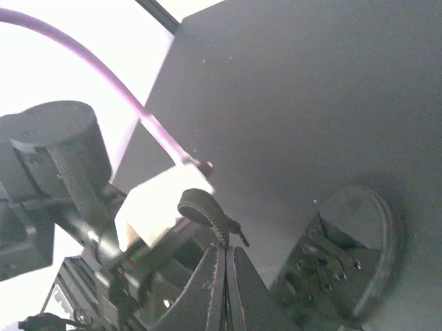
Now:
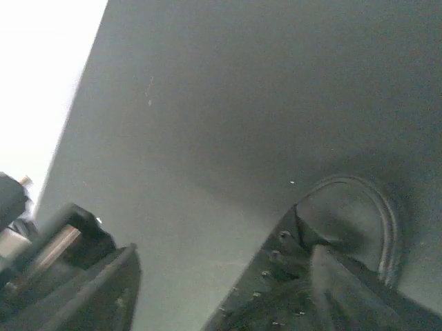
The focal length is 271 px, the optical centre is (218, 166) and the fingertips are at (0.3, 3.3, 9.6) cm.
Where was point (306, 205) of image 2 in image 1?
[327, 209]
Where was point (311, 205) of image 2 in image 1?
[331, 209]
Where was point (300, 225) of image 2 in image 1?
[324, 223]
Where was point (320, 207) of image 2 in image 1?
[338, 209]
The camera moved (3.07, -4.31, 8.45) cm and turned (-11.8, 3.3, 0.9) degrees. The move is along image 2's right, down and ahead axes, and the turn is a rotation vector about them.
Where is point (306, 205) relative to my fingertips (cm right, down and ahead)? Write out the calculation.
In image 1: (327, 209)
Lens distortion: small
With the camera's turn undone = (327, 209) rotated by (11.8, -3.3, -0.9) degrees = (308, 151)
Shift in y = 151 - 205 = -54 px
Pixels from centre = 151 - 166 = -15 px
Depth = (focal length · move down - pixels from centre · move ahead) / shift = (271 · (-4.31) - (-15) · 8.45) / (-54) = (-1168.01 - (-126.75)) / (-54) = -1041.26 / (-54) = 19.3 cm
Right of the camera = (x - centre x) · depth / focal length = (306 - 218) · 19.3 / 271 = 6.3 cm
Down from the camera = (y - centre y) · depth / focal length = (205 - 166) · 19.3 / 271 = 2.8 cm
Offset = (right, down, depth) - fingertips = (6.3, 2.8, 19.3) - (0.3, 3.3, 9.6) = (6.0, -0.5, 9.7) cm
If I closed now, would that point be between the fingertips? no
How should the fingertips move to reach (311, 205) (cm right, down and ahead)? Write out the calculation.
In image 1: (331, 209)
Lens distortion: small
With the camera's turn undone = (331, 209) rotated by (11.8, -3.3, -0.9) degrees = (312, 151)
Shift in y = 151 - 205 = -54 px
Pixels from centre = 151 - 166 = -15 px
Depth = (focal length · move down - pixels from centre · move ahead) / shift = (271 · (-4.31) - (-15) · 8.45) / (-54) = (-1168.01 - (-126.75)) / (-54) = -1041.26 / (-54) = 19.3 cm
Right of the camera = (x - centre x) · depth / focal length = (311 - 218) · 19.3 / 271 = 6.6 cm
Down from the camera = (y - centre y) · depth / focal length = (205 - 166) · 19.3 / 271 = 2.8 cm
Offset = (right, down, depth) - fingertips = (6.6, 2.8, 19.3) - (0.3, 3.3, 9.6) = (6.3, -0.5, 9.7) cm
If I closed now, would that point be between the fingertips? no
